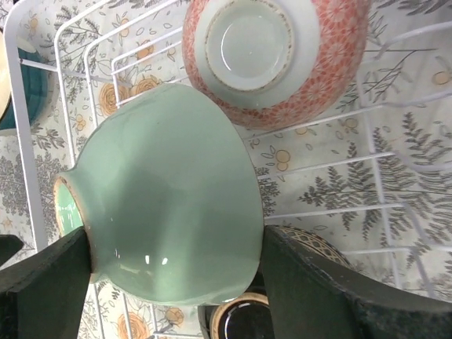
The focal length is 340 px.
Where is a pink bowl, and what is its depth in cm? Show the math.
Position in the image: (296, 96)
Edges: (185, 64), (359, 64)
Size in the image = 359 - 185 = 174 px
True size ≈ 10.2 cm
Depth = focal length · true size / size in the image = 340 · 10.2 / 174 = 19.9 cm
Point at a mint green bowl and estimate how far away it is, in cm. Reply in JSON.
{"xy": [159, 192], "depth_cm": 12.9}
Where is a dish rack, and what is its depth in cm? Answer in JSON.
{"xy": [12, 23], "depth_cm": 23.9}
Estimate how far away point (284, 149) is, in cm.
26.1
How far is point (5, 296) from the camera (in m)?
0.08
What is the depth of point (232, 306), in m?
0.20
